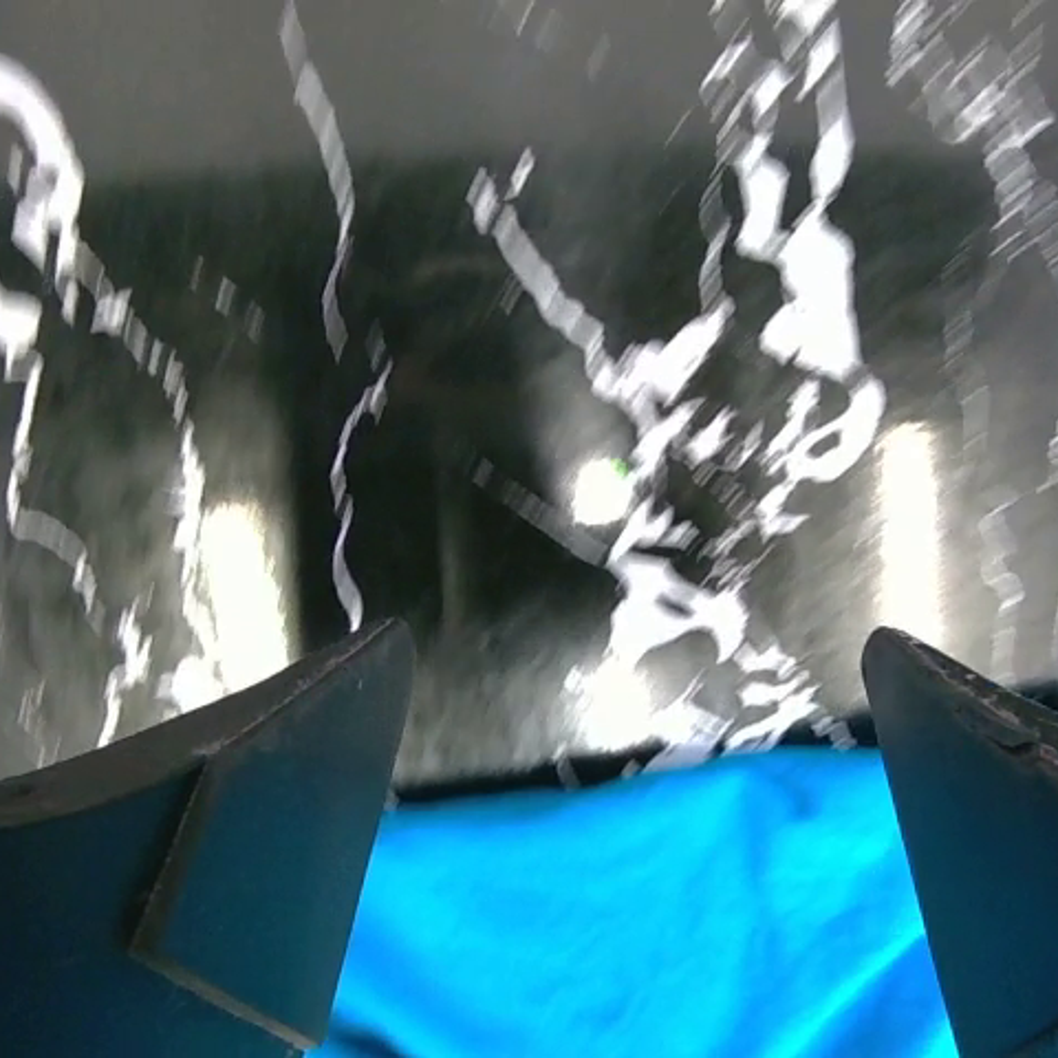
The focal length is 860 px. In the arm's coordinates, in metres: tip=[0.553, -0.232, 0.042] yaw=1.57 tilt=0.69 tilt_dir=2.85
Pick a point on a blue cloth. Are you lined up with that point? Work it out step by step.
Blue cloth: at (717, 909)
Where the gripper would land if it went straight down: (608, 605)
Error right in the image ≈ 0.023 m
Error up in the image ≈ -0.069 m
Image right, in the arm's axes = (cos(yaw), sin(yaw)) = (cos(1.57), sin(1.57)) = (0.001, 1.000)
Image up, in the arm's axes = (-sin(yaw), cos(yaw)) = (-1.000, 0.001)
Move = error right · image right + error up · image up = 0.023 · (0.001, 1.000) + (-0.069) · (-1.000, 0.001) = (0.069, 0.023) m
Goal = tip + move = (0.553, -0.232) + (0.069, 0.023) = (0.622, -0.209) m
Distance to move = √(0.069² + 0.023²) = 0.073 m
Lined up (within 0.02 m)? 0.073 ≥ 0.02, so no
